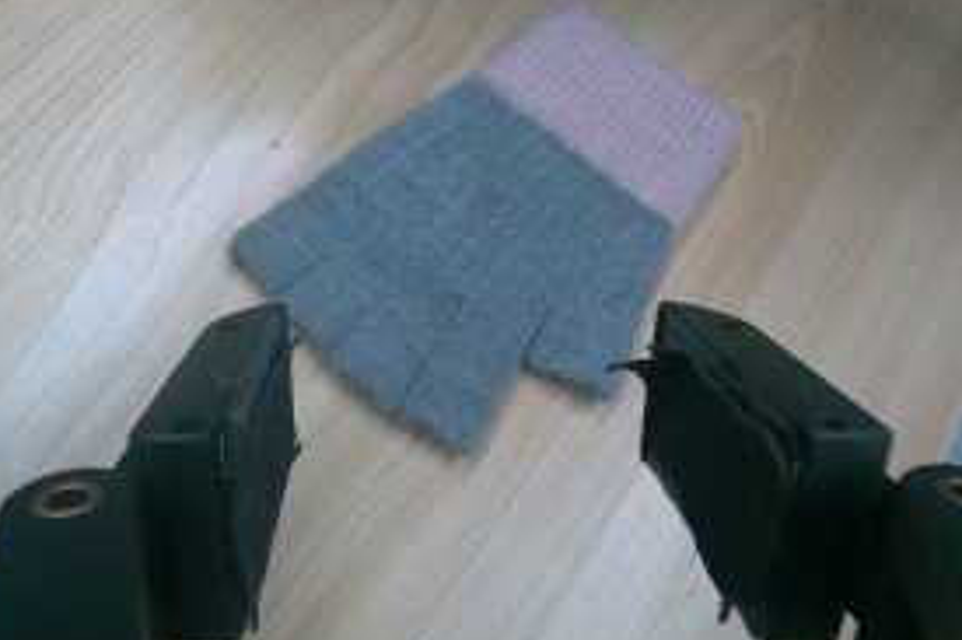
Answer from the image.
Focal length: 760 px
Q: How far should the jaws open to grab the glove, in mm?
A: 104 millimeters
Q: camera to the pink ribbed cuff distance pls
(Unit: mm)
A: 271 millimeters
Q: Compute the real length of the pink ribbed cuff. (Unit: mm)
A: 86 millimeters
